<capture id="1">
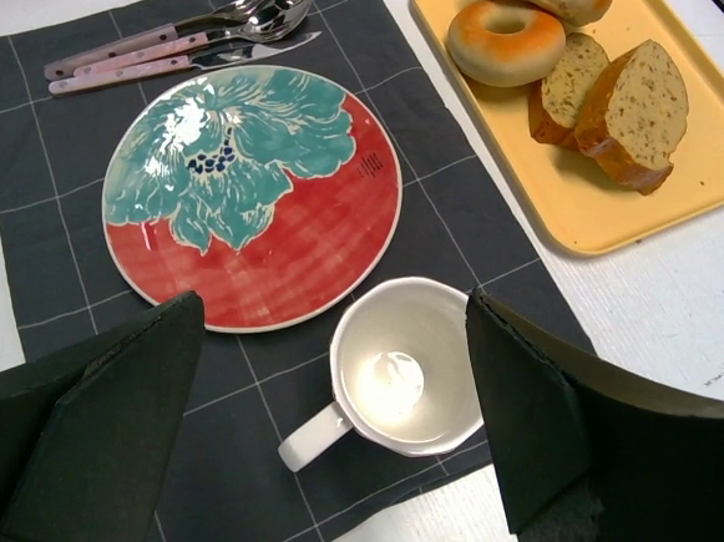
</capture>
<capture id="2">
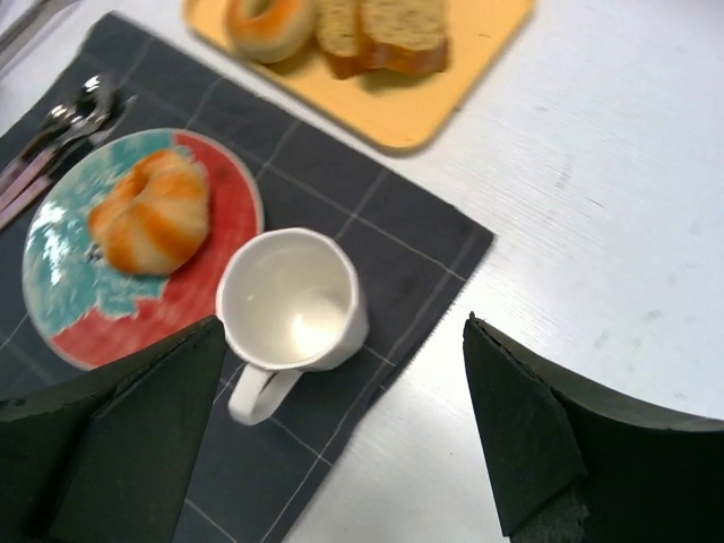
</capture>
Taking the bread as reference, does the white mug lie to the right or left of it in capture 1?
left

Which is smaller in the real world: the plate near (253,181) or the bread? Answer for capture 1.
the bread

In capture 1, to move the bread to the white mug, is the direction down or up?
down

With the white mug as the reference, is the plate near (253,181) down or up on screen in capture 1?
up

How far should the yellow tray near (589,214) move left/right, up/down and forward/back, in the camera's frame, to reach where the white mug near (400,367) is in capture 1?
6.1 inches to the left; 4.2 inches down; 2.4 inches back

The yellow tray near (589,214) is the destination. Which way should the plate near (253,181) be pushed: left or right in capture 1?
right

